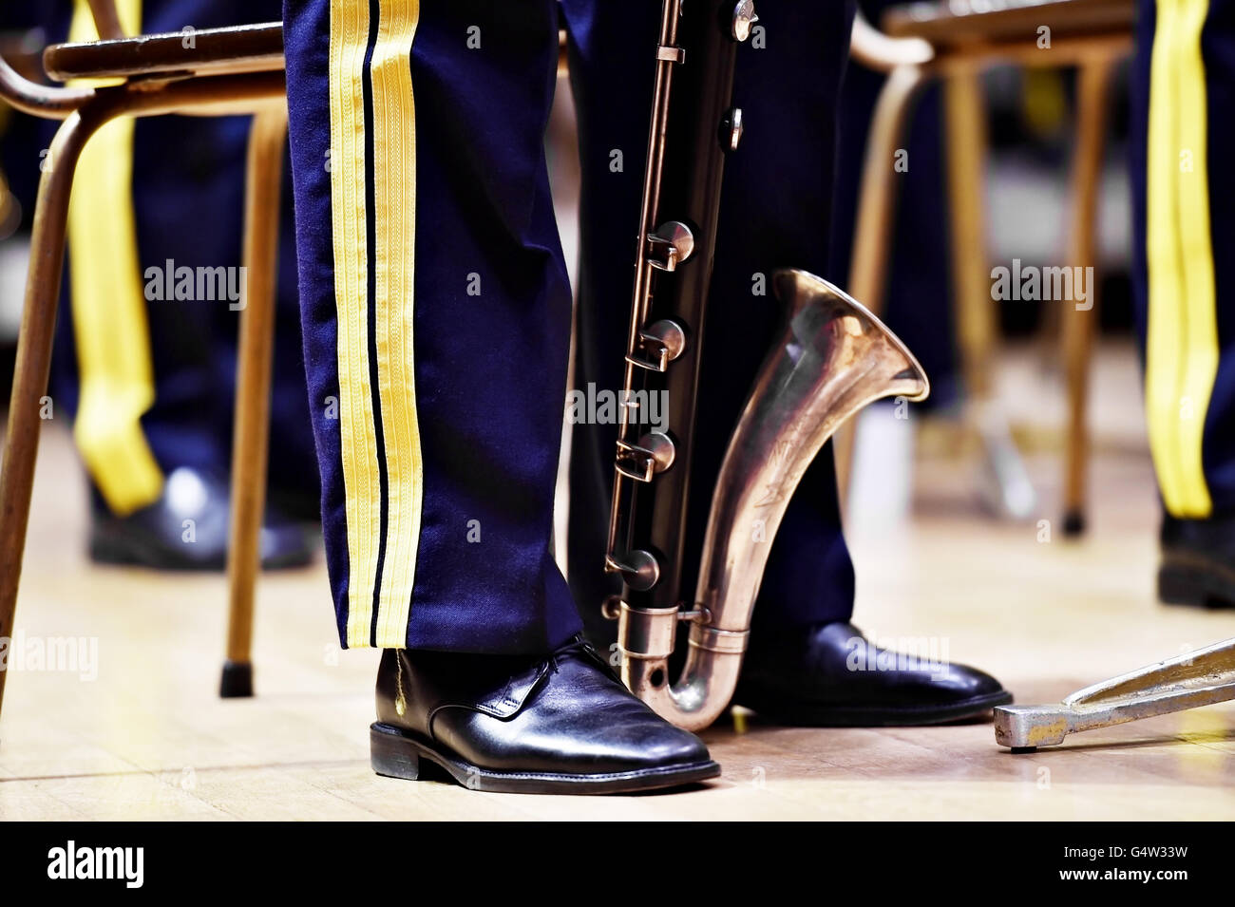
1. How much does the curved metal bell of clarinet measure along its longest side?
0.4 m.
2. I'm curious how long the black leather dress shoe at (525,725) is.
0.3 m.
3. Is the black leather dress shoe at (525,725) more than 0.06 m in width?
Yep.
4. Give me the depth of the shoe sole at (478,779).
1.9 m.
